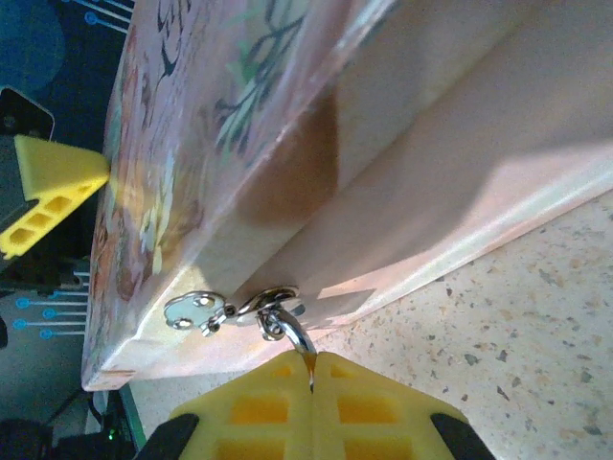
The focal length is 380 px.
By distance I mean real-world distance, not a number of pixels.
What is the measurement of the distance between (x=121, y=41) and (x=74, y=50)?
0.249 feet

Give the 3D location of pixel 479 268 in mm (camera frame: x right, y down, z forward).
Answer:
(52, 11, 113)

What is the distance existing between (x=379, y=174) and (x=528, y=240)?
6.3 centimetres

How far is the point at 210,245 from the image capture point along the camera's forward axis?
0.239 feet

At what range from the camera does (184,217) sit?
0.267 ft

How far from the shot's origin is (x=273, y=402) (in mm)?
73

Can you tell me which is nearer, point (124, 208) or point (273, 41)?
point (273, 41)

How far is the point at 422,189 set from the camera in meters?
0.07

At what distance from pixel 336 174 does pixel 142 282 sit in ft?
0.22

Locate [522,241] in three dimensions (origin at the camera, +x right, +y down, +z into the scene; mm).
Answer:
(60, 2, 104)

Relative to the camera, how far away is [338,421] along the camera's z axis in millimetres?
62

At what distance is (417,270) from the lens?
0.372 ft

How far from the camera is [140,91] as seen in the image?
0.15 m

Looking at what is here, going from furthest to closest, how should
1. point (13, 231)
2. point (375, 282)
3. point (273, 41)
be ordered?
point (13, 231), point (375, 282), point (273, 41)

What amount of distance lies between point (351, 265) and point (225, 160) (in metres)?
0.05

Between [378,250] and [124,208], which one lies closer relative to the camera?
[378,250]

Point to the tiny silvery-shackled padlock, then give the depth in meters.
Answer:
(292, 331), 0.094 meters

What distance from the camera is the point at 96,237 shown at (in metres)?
0.20
